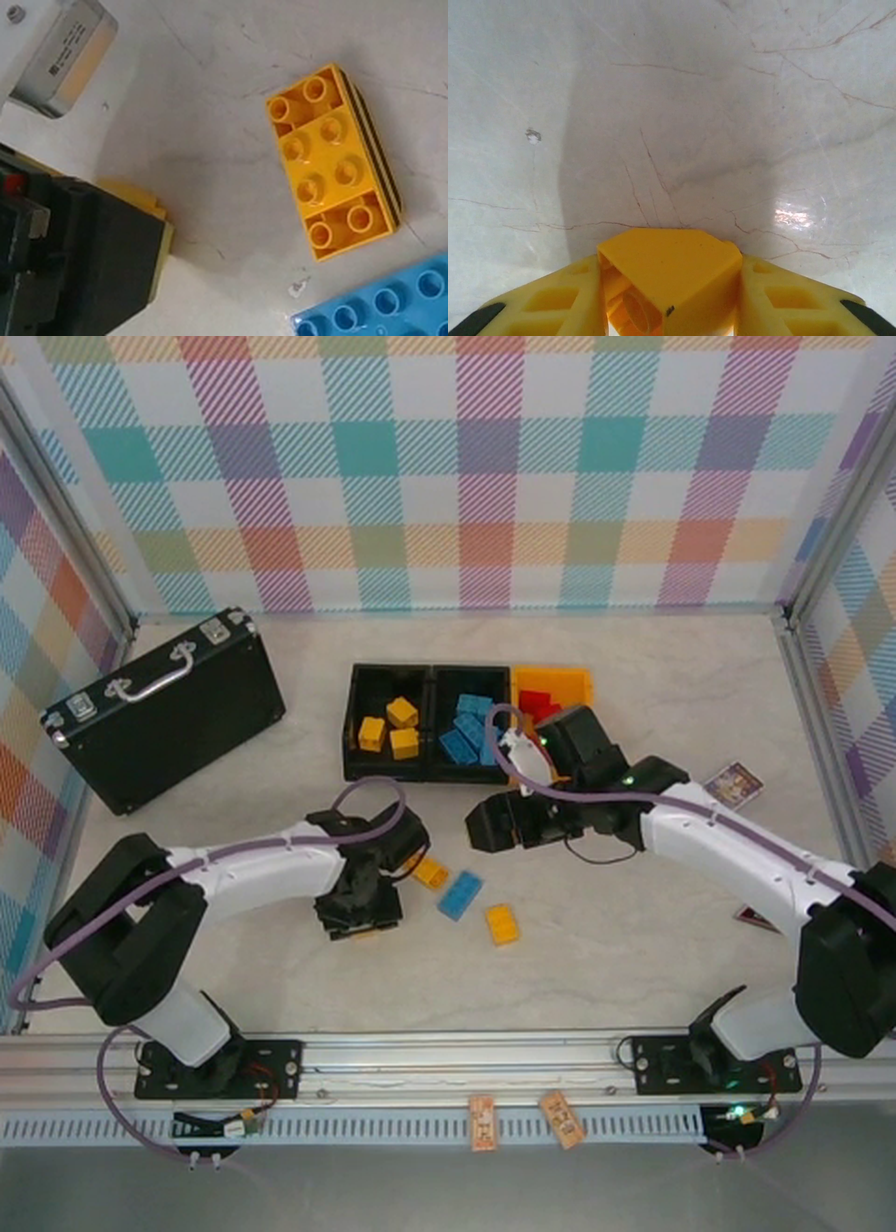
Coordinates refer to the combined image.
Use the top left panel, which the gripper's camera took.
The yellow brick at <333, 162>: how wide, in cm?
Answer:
3
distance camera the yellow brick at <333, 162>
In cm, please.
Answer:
23
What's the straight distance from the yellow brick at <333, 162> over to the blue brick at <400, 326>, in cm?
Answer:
6
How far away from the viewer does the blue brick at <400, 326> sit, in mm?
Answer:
213
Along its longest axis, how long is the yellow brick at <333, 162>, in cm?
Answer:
6
